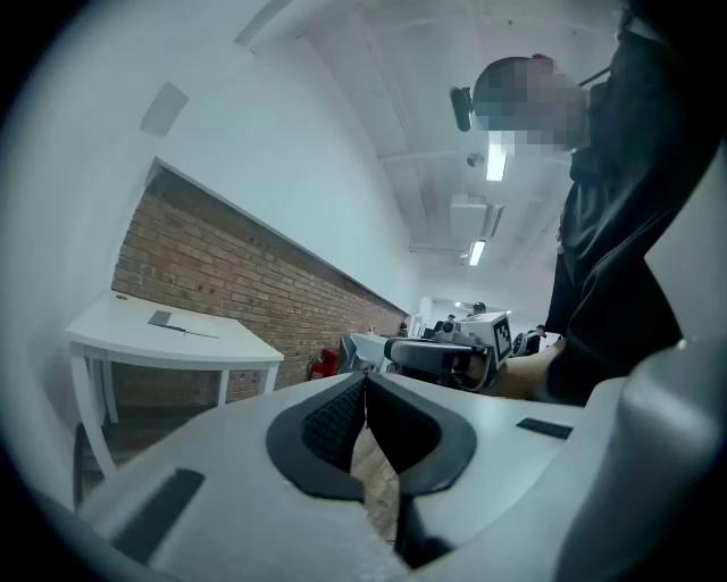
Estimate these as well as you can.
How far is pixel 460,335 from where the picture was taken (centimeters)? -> Approximately 22.9 centimeters
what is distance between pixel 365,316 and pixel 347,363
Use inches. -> Approximately 52.1 inches
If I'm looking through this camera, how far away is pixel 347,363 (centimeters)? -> Approximately 146.3 centimeters
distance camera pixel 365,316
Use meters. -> Approximately 2.756 meters
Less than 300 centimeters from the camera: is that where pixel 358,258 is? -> Yep
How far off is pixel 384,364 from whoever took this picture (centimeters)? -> Approximately 204.4 centimeters
